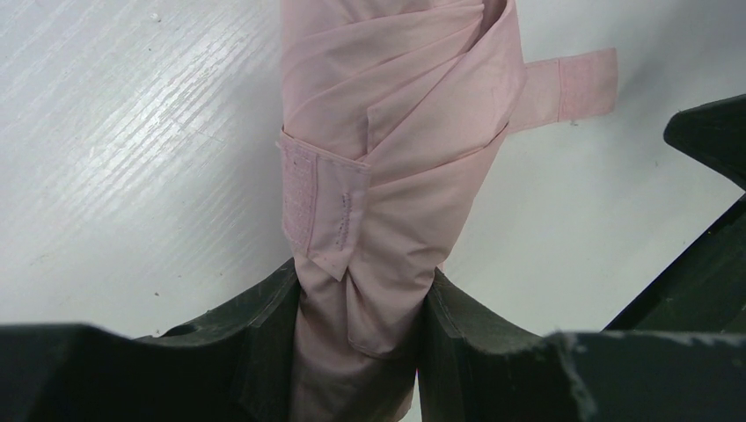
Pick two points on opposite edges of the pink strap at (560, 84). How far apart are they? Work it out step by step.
True size ≈ 3.0 cm
Opposite edges: (555, 58), (567, 120)
Size in the image = √((567 − 555)² + (120 − 58)²) = 63 px
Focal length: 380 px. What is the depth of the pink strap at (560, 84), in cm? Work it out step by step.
Distance from the camera = focal length × true size / size in the image = 380 × 3.0 / 63 = 18.1 cm
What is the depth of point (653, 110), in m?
0.202
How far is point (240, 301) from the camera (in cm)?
9.3
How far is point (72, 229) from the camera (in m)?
0.140
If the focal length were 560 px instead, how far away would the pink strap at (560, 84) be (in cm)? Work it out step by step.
Distance from the camera = focal length × true size / size in the image = 560 × 3.0 / 63 = 26.7 cm
